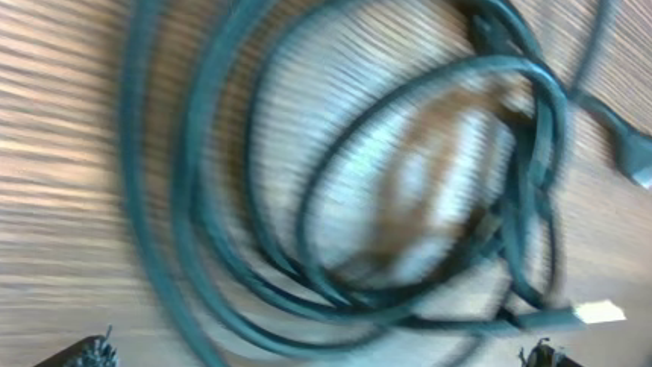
Could you check which is nearer to the camera, the spot at 642,182 or the spot at 337,26? The spot at 337,26.
Find which of the spot at 446,270 and the spot at 167,172 lies farther from the camera. The spot at 446,270.
what depth is the spot at 337,191 at
Give it in cm. 15.5 cm.
Between the spot at 369,323 and the spot at 41,351, which is nearer the lens? The spot at 41,351.
Not the pixel distance, the real one: how far is the spot at 446,270 from the spot at 41,351 in cm? 14.2 cm.
